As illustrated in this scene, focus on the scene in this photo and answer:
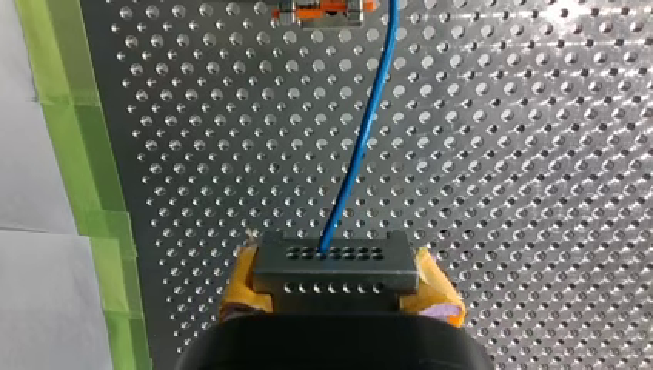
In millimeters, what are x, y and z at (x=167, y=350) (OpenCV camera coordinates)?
(-161, 153, 466)

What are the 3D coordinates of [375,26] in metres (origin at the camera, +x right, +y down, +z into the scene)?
(0.033, -0.122, 0.332)

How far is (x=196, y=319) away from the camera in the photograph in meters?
0.447

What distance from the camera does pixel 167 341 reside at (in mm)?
461

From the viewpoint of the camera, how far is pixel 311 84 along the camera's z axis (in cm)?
35.1

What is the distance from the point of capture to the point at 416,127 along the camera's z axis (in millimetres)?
358

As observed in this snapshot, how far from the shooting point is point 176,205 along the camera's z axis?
0.400m

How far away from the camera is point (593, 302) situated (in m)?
0.410

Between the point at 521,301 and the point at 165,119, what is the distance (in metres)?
0.341

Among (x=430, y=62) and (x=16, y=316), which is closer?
(x=430, y=62)

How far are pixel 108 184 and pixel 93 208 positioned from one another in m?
0.030

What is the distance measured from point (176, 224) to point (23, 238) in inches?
5.84

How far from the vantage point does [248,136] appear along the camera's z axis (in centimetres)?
37.1

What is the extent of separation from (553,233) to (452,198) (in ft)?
0.295

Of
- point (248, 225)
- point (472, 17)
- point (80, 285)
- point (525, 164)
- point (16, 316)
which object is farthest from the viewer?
point (16, 316)

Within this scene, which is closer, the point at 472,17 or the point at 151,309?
the point at 472,17

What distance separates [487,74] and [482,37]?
0.026 m

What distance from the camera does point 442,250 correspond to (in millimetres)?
398

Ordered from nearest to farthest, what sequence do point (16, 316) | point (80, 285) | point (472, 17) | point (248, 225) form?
point (472, 17) → point (248, 225) → point (80, 285) → point (16, 316)

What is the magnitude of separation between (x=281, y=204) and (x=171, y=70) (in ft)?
0.443

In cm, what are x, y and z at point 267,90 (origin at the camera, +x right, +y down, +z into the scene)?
(-4.7, -8.3, 35.5)

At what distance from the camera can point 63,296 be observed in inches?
17.83
